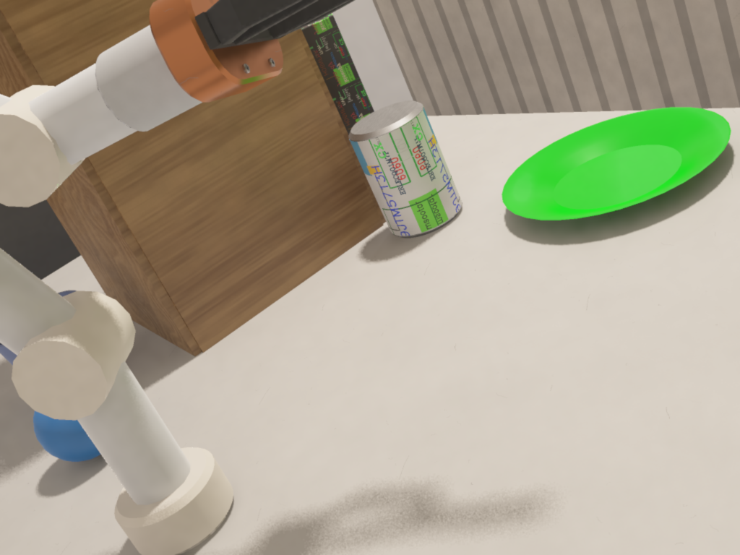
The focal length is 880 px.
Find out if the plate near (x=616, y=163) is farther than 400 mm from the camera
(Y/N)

Y

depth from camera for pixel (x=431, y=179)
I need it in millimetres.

799 mm

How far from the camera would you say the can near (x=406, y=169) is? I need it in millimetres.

788 mm

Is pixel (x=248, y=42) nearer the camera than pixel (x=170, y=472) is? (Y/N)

Y

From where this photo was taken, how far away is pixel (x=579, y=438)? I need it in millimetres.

494 mm

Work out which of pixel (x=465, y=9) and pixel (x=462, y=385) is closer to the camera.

pixel (x=462, y=385)

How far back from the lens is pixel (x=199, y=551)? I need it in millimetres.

546 mm

